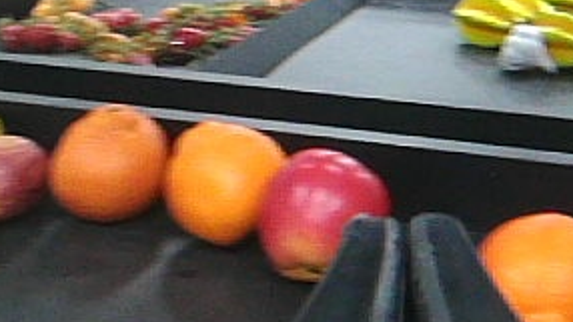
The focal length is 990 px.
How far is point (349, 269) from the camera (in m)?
0.103
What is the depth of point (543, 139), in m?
0.881
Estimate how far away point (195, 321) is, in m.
0.677
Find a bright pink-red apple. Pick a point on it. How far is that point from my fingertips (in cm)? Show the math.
Where the fingertips would meet: at (402, 289), depth: about 12.0 cm
Bright pink-red apple: at (319, 189), depth: about 70.2 cm
Ahead = object depth - fingertip depth = 70.2 - 12.0 = 58.2 cm
Right of the fingertips: about -5.8 cm
Down from the fingertips: about 7.4 cm
Total distance = sqrt(ahead^2 + right^2 + down^2) = sqrt(58.2^2 + (-5.8)^2 + 7.4^2) = 59.0 cm
